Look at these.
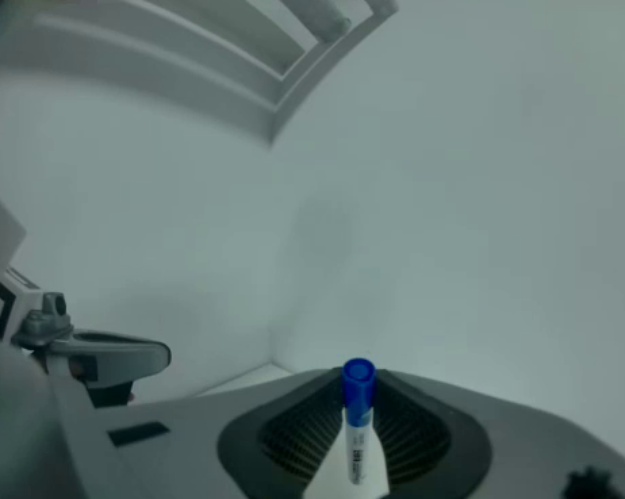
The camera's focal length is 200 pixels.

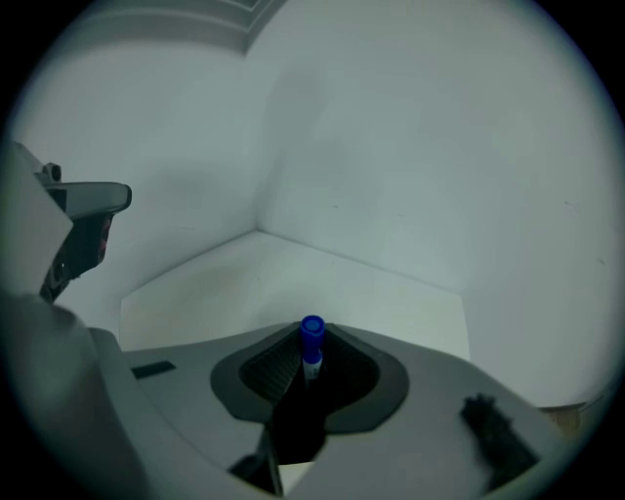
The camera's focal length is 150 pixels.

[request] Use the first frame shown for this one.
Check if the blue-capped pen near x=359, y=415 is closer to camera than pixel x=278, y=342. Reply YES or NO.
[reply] YES.
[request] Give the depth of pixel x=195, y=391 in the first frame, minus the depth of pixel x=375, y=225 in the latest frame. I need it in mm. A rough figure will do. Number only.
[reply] 176
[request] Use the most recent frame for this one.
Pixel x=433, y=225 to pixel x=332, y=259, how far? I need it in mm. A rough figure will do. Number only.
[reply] 281
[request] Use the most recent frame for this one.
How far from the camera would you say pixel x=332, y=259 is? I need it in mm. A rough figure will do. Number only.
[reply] 436
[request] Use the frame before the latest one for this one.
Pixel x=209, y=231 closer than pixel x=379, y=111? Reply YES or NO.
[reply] NO.
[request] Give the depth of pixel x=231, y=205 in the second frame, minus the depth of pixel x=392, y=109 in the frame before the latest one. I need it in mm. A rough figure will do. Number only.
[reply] 110
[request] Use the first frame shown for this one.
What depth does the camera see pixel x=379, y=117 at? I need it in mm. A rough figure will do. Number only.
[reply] 486
